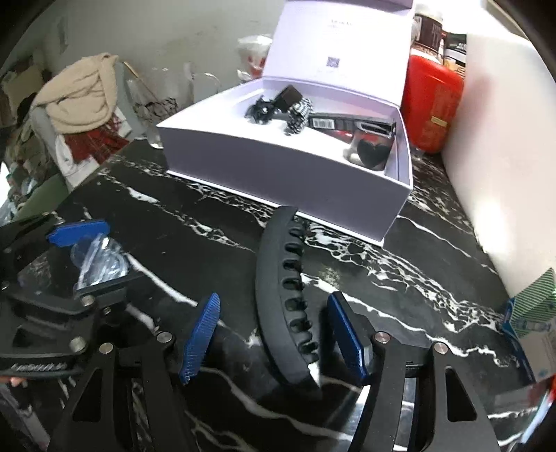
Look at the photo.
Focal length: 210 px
In this image, which is closer: the surface at x=220, y=66 or the black banana clip at x=281, y=295?
Answer: the black banana clip at x=281, y=295
Between the open white box at x=288, y=174 and the black banana clip at x=281, y=295, what's the distance?
Answer: ~0.084 m
Which is further into the scene, the open white box at x=288, y=174 or the surface at x=140, y=395?
Answer: the open white box at x=288, y=174
Relative to the camera, is the surface at x=302, y=183 nearer than the surface at x=158, y=403? True or false?
Answer: false
As seen in the photo, which lies farther from the camera: the surface at x=288, y=171 or the surface at x=261, y=419?
Answer: the surface at x=288, y=171
Tell me the distance from the viewpoint to the surface at x=239, y=113.
Answer: ~0.273 m
What is the true 3D distance from the surface at x=220, y=66 to the surface at x=140, y=395?
Answer: ~0.771 m
What is the true 3D distance from the surface at x=288, y=171 to the surface at x=261, y=419?
Answer: ~0.159 m
